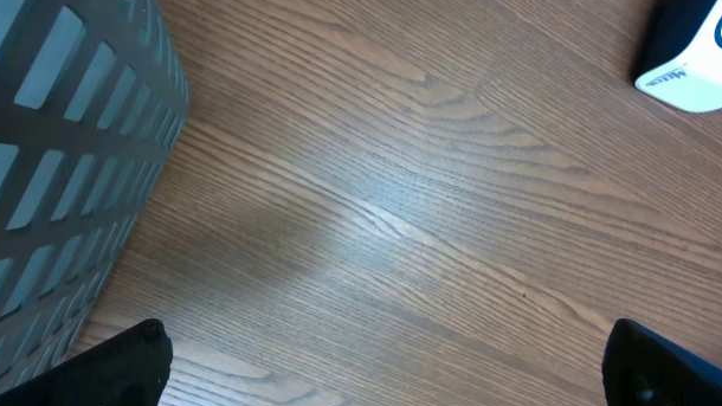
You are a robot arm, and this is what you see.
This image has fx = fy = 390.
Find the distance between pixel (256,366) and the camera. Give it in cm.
About 31.4 cm
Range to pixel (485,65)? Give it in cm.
About 34.3 cm
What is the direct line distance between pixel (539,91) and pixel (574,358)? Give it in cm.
About 25.9 cm
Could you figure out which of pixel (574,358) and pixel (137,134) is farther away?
Pixel (574,358)
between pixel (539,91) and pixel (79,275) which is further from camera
Pixel (539,91)
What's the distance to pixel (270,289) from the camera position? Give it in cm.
About 31.4 cm
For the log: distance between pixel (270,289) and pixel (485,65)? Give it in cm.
About 27.0 cm
